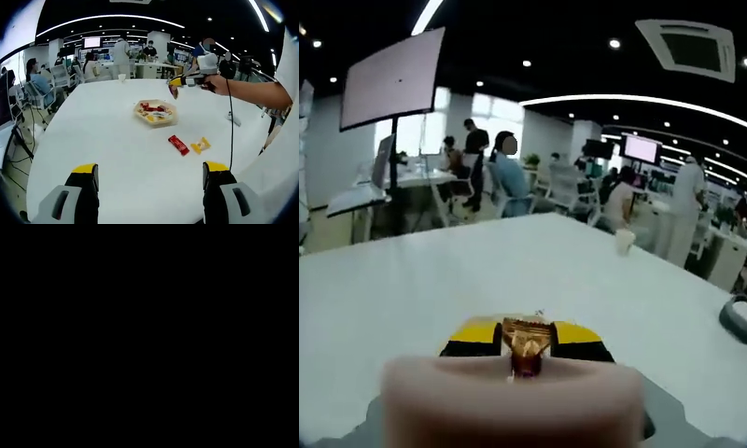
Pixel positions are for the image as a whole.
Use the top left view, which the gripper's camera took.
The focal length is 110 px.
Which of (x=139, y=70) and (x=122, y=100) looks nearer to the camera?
(x=122, y=100)

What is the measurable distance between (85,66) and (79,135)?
6.649 ft

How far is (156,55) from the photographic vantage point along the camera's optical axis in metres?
3.862

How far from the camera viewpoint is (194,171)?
256 millimetres

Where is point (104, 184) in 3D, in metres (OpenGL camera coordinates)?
(-0.115, -0.183, -0.204)

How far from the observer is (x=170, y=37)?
16.057ft

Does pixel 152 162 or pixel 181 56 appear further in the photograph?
pixel 181 56

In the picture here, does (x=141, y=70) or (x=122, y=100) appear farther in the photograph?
(x=141, y=70)

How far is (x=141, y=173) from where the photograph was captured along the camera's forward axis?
9.81 inches

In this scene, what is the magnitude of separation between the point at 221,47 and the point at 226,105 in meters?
5.587

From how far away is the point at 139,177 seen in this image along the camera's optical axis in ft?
0.778

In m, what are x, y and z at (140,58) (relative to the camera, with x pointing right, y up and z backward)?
(-0.272, 1.669, -2.952)

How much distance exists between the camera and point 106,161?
0.873 ft

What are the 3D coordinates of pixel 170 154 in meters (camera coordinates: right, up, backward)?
(0.069, -0.137, -0.312)

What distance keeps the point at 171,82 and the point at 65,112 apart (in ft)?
1.864

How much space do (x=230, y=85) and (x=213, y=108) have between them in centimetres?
43.9

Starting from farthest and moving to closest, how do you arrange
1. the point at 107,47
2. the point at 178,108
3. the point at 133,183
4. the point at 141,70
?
1. the point at 107,47
2. the point at 141,70
3. the point at 178,108
4. the point at 133,183

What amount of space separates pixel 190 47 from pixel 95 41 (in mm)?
5165

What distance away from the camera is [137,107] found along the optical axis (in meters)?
0.516

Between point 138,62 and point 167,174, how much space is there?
327.0 centimetres

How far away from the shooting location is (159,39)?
4767mm

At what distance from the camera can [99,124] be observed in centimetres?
40.7

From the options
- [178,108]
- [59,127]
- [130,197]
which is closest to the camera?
[130,197]
